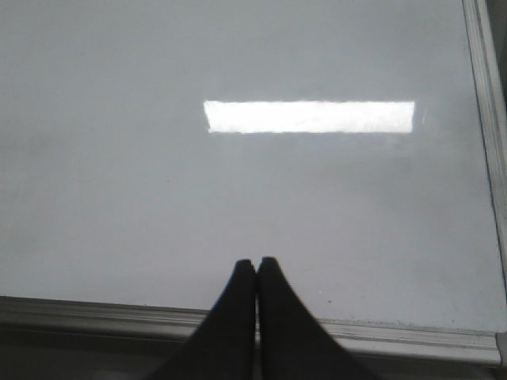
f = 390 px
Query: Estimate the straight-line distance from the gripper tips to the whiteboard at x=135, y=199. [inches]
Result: 8 in.
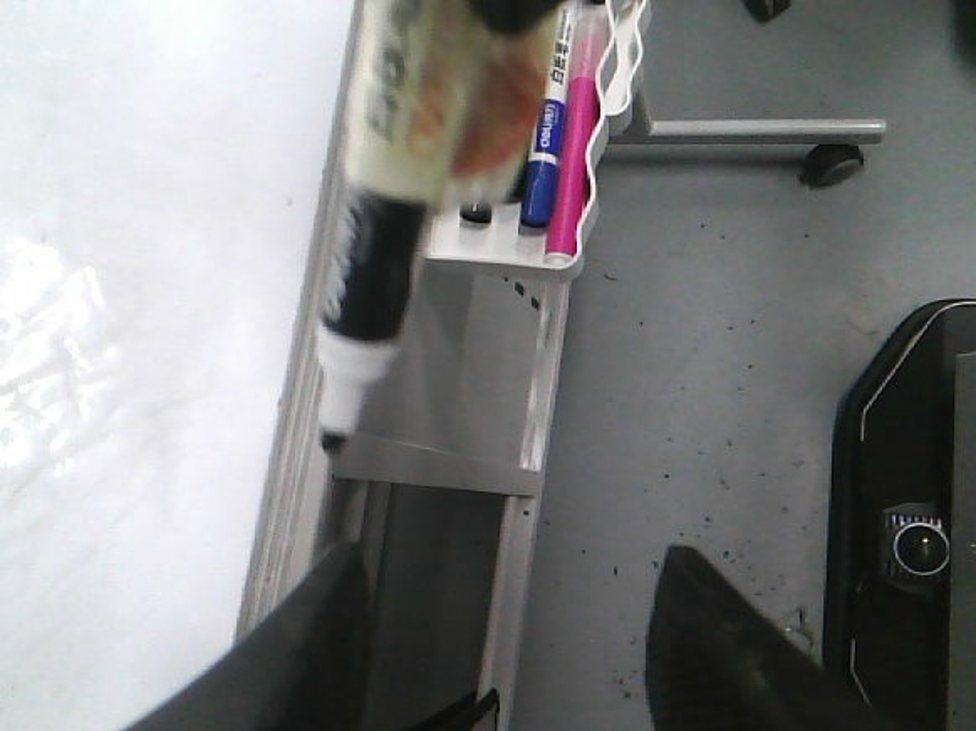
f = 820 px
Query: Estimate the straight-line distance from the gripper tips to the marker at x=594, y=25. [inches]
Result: 15 in.
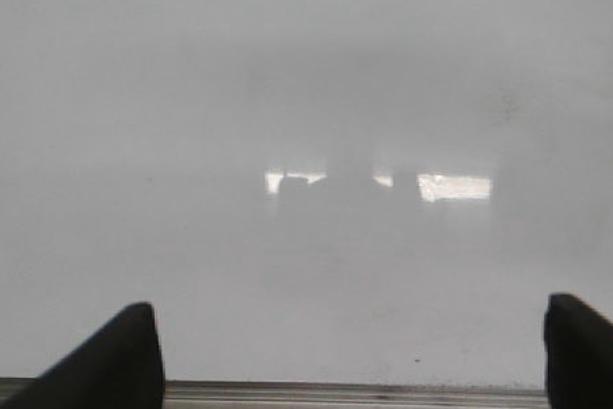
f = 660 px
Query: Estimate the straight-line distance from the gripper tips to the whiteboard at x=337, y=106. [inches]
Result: 8 in.
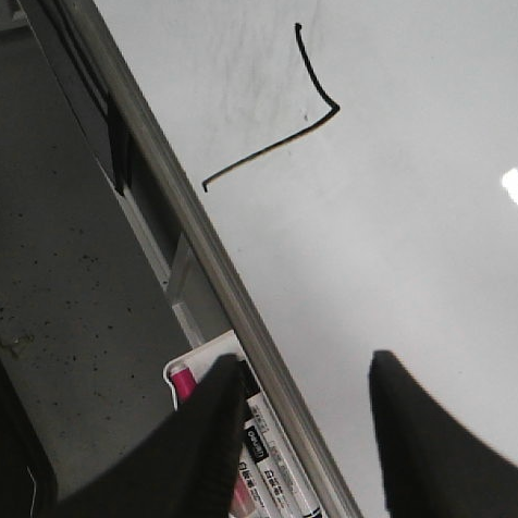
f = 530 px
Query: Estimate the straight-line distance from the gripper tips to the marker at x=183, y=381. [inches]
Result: 14 in.
